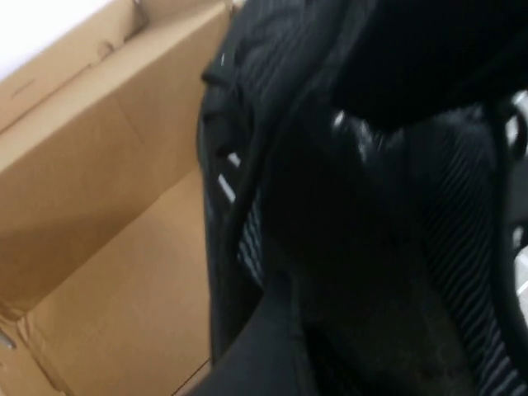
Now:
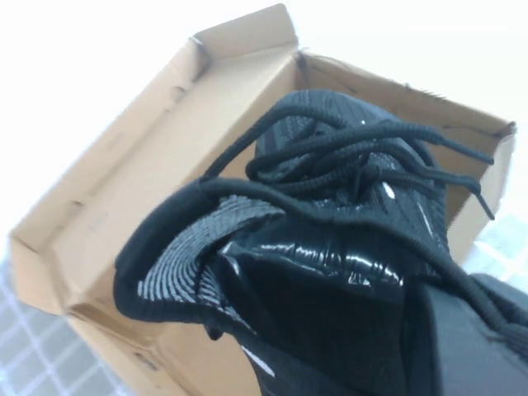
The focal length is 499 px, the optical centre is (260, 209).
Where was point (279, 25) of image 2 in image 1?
out of view
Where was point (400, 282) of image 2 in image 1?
moved
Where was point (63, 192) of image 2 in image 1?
out of view
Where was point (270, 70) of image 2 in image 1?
[198, 17]
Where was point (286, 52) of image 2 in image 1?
[219, 0]
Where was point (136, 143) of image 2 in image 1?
[48, 95]
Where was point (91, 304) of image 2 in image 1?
out of view
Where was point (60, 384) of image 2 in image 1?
out of view
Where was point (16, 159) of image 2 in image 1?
out of view
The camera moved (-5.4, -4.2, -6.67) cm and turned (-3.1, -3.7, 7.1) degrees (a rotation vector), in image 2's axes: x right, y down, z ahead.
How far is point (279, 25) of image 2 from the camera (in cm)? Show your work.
Same point in image 1: out of view, so can't triangulate
Depth ≈ 47.6 cm
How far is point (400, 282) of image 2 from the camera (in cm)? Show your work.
Same point in image 1: it moved, so can't triangulate
Depth ≈ 11.2 cm
